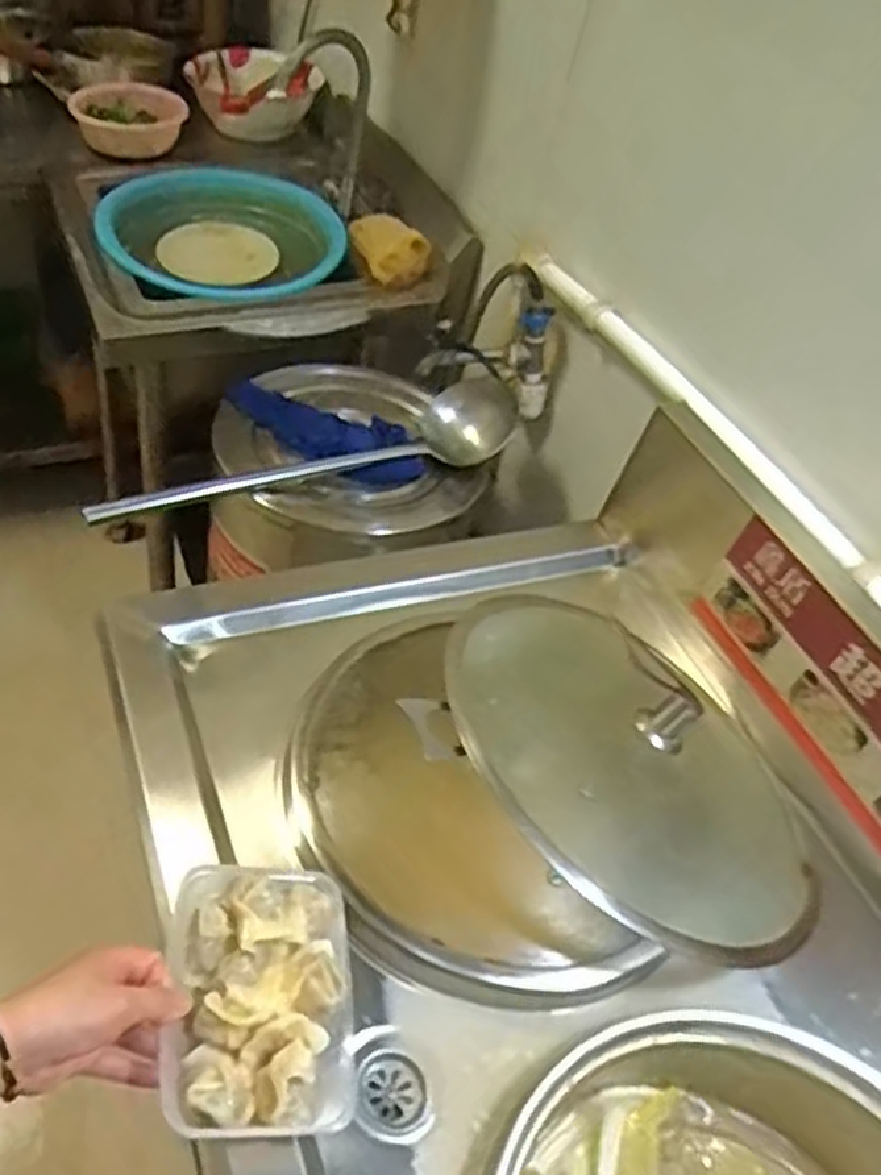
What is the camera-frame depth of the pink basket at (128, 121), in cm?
151.4
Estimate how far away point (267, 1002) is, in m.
0.577
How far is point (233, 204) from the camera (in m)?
1.335
